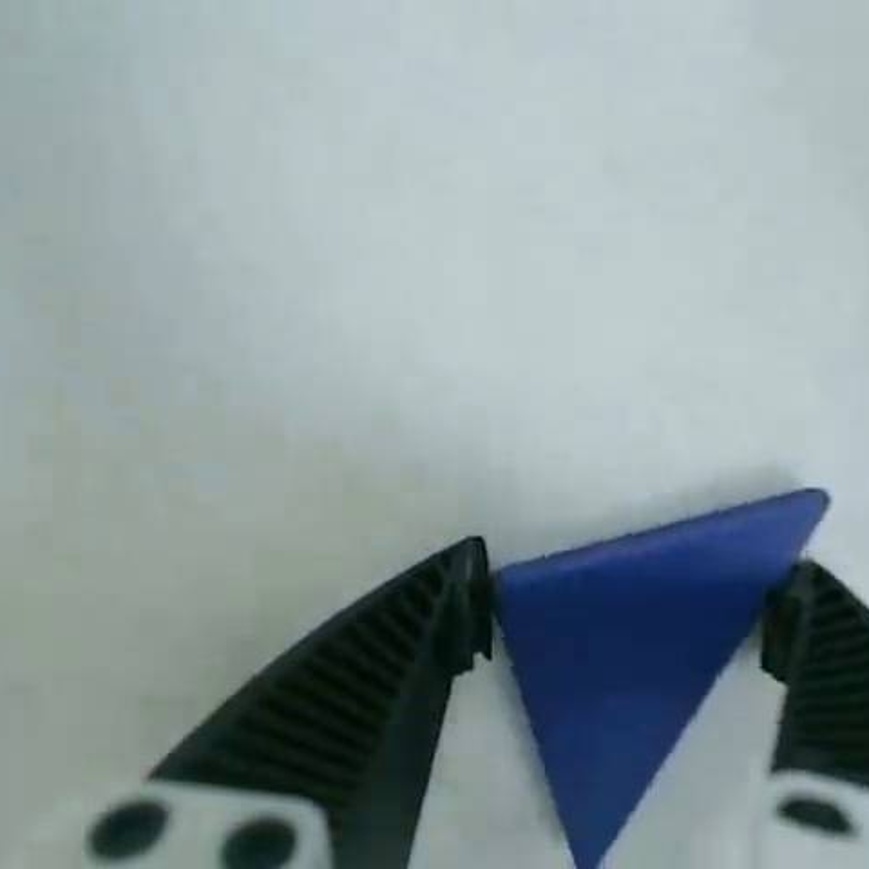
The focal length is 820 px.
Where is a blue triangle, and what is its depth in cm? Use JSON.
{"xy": [621, 629], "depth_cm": 11.7}
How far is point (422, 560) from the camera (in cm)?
11.7
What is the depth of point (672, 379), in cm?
12.4
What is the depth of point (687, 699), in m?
0.120
